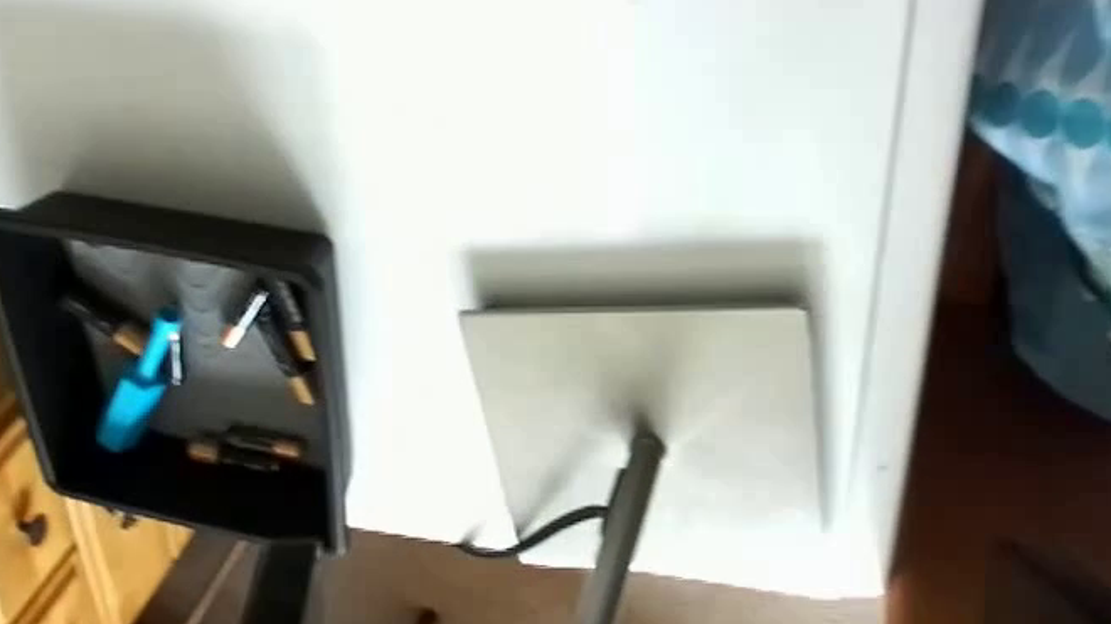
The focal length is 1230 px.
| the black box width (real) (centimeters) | 17.1 |
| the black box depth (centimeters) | 66.2 |
